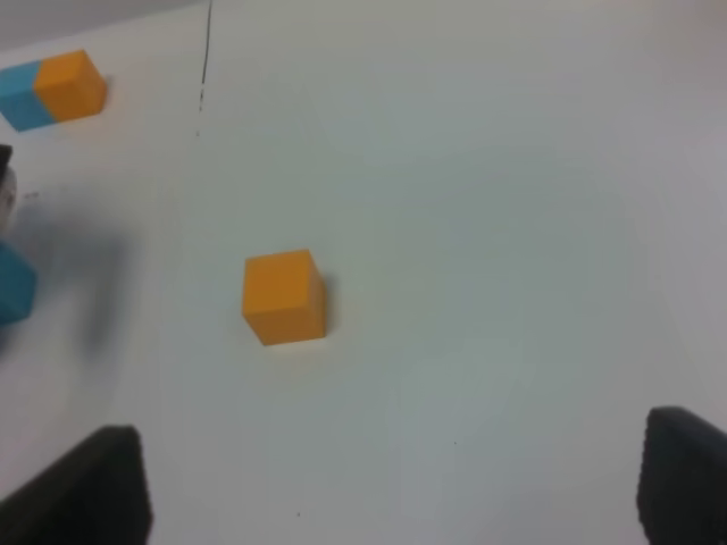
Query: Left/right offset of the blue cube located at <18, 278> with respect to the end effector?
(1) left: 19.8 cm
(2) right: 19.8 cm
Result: 1
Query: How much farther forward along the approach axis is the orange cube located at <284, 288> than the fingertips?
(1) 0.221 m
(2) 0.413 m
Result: 1
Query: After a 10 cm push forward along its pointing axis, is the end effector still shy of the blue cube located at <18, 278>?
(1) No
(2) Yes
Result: 2
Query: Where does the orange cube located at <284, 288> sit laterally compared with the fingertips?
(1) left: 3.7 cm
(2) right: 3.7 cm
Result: 1
